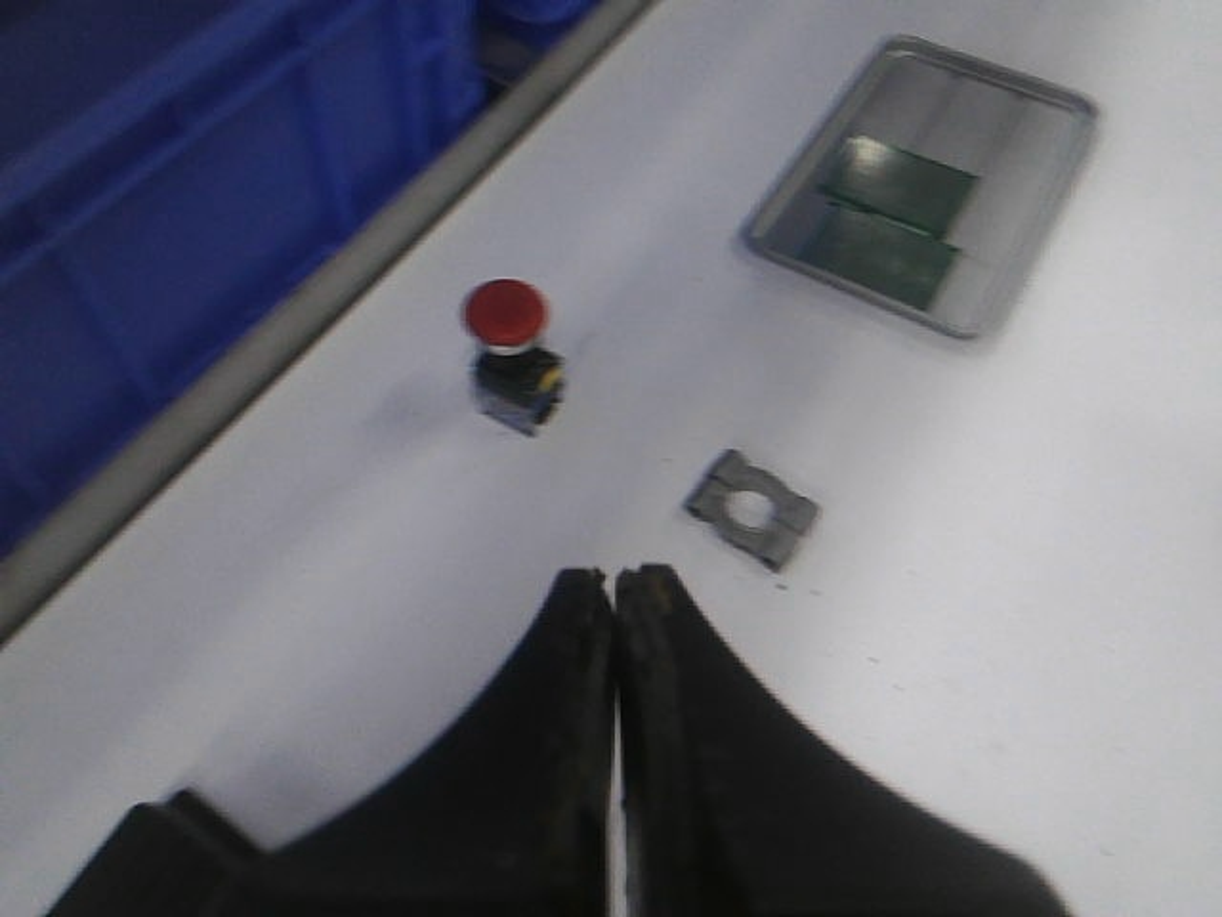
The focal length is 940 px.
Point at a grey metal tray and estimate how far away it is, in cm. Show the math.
Location: (919, 201)
Endpoints: (821, 127), (1043, 233)
Size in pixels = sqrt((1043 - 821)**2 + (233 - 127)**2) = 246 px
Actual size ~ 15.5 cm
Distance from the camera = focal length * actual size / size in pixels = 940 * 15.5 / 246 = 59.2 cm
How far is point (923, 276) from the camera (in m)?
0.56
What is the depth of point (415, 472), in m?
0.46
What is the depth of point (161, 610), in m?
0.41
